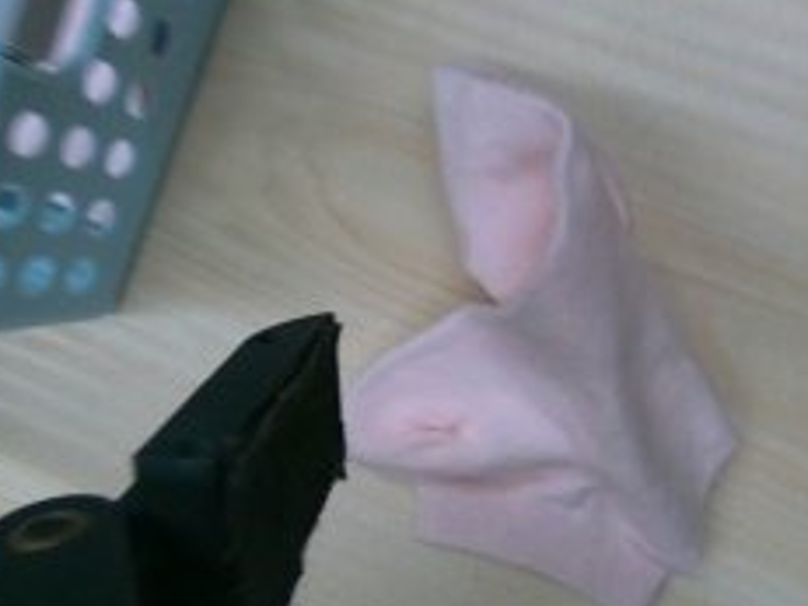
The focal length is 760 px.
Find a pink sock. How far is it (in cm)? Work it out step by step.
Position in the image: (543, 408)
Opposite edges: (505, 560), (608, 170)
Apparent size = sqrt((608 - 505)^2 + (560 - 170)^2) = 403 px
Physical size: about 10.3 cm
Distance = focal length * physical size / apparent size = 760 * 10.3 / 403 = 19.4 cm
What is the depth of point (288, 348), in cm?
8.7
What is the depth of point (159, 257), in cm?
20.5
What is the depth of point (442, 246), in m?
0.197
